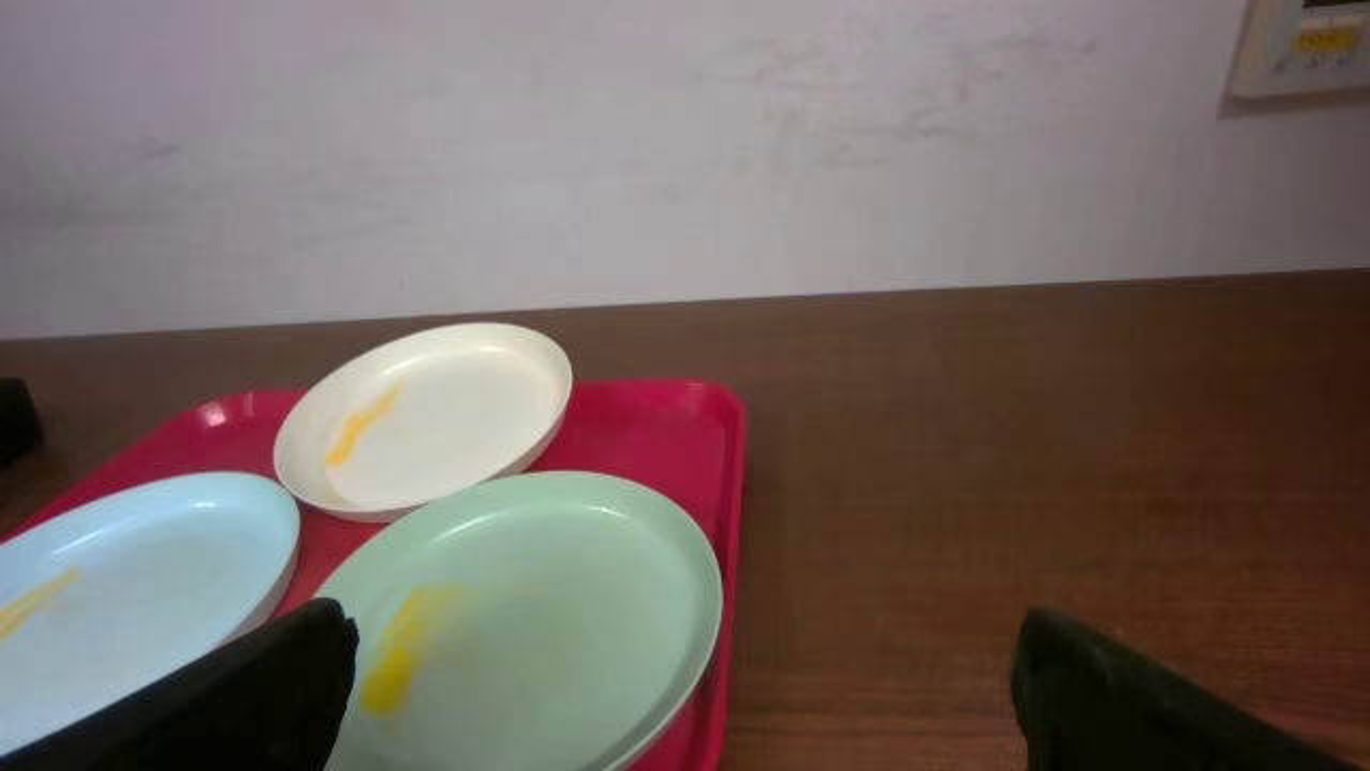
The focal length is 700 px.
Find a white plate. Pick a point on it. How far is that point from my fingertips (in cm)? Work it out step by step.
Where the fingertips would meet: at (677, 638), depth ≈ 9.5 cm
White plate: at (429, 418), depth ≈ 46.6 cm
Ahead = object depth − fingertip depth = 46.6 − 9.5 = 37.1 cm
Right of the fingertips ≈ -16.7 cm
Down from the fingertips ≈ -1.1 cm
Total distance = √(ahead² + right² + down²) = √(37.1² + (-16.7)² + (-1.1)²) = 40.7 cm
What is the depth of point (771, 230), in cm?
59.5
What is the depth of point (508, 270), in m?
0.638
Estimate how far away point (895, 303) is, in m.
0.592
